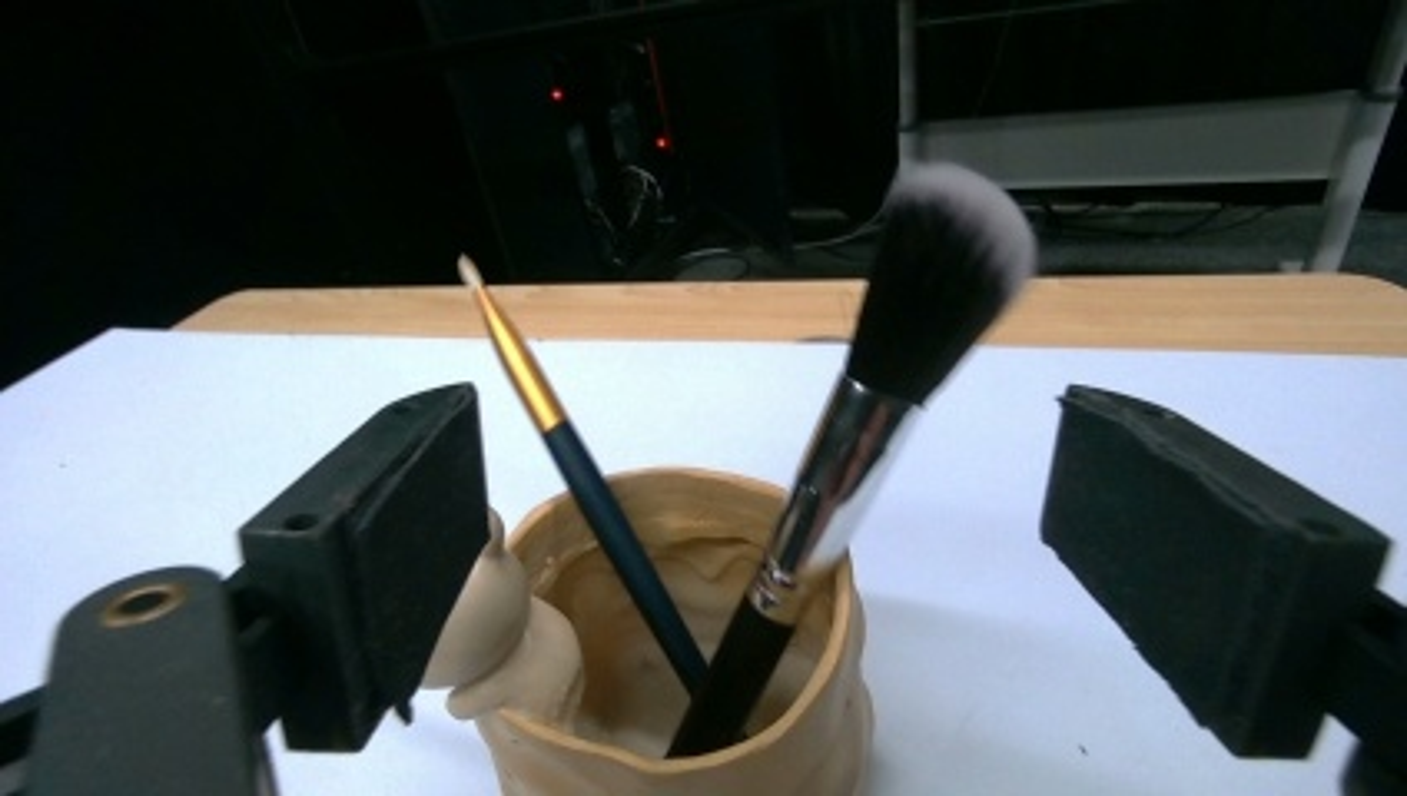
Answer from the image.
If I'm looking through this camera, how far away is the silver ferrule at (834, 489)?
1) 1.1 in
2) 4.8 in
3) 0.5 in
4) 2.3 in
2) 4.8 in
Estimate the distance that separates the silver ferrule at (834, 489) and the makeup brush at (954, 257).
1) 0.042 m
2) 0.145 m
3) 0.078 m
1) 0.042 m
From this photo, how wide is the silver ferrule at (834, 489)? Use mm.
12 mm
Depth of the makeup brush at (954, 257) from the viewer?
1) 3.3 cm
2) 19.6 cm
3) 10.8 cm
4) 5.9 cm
3) 10.8 cm
